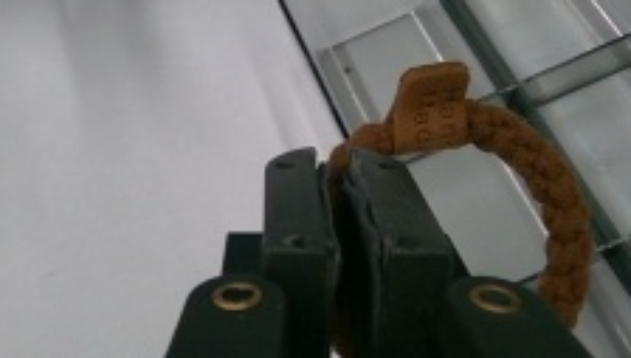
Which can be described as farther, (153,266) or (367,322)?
(153,266)

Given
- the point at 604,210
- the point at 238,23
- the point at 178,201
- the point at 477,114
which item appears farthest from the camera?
the point at 238,23

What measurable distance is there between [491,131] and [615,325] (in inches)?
5.29

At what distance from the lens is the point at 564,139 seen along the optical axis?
0.738 ft

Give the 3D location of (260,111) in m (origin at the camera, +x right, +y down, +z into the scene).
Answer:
(-0.023, -0.028, 0.250)

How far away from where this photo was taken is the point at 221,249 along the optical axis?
0.23 metres

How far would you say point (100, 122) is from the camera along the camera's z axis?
0.856 ft

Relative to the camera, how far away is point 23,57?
0.28 meters

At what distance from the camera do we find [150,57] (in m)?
0.27

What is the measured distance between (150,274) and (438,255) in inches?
7.10

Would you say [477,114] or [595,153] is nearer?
[477,114]

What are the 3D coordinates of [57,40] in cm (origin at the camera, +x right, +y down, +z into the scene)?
(-12.4, -6.6, 28.2)

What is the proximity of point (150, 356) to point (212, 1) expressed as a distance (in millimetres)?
157

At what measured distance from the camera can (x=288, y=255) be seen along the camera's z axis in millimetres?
73

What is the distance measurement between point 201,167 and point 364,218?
173mm

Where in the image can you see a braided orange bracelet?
(530,184)

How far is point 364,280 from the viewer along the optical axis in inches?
3.14

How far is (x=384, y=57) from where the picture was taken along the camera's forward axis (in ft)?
0.82
